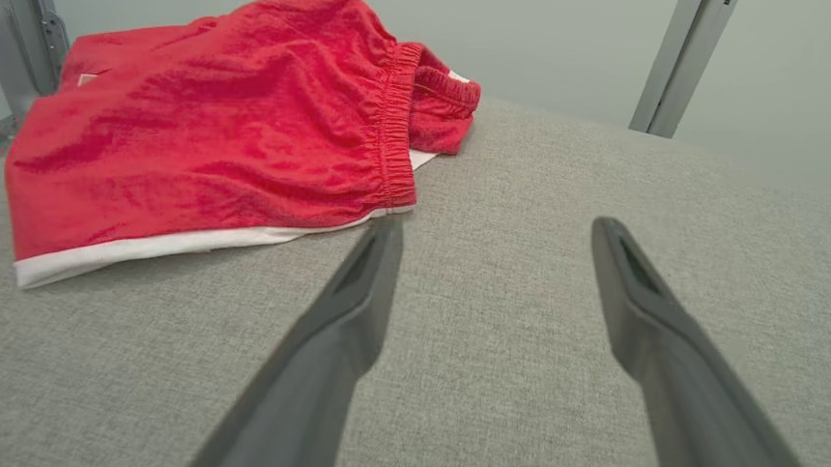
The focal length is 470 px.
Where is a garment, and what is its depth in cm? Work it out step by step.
Position in the image: (236, 129)
Edge pixels: (6, 168), (477, 84)
Apparent size = √((477 − 6)² + (168 − 84)²) = 478 px
Physical size ≈ 26.9 cm
Depth = focal length × physical size / apparent size = 470 × 26.9 / 478 = 26.4 cm
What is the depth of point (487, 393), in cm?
20.2
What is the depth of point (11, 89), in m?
0.702
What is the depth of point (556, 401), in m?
0.204
